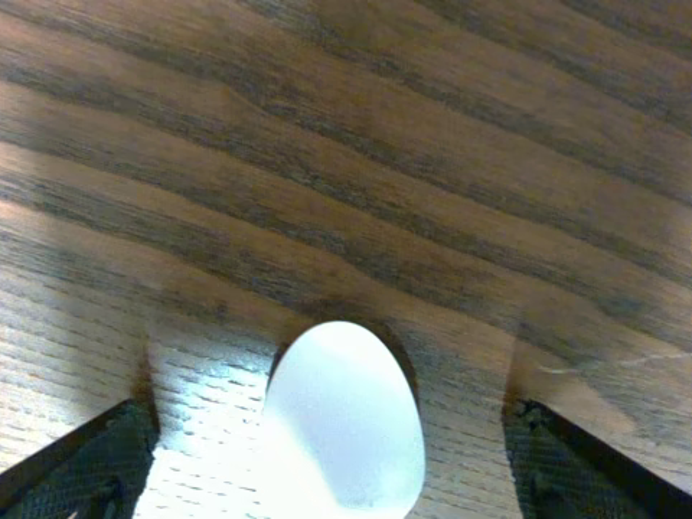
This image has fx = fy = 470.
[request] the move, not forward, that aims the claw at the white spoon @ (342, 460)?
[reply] 0.4 cm right and 0.8 cm down should do it.
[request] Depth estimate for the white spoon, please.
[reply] I'd estimate 9.7 cm.
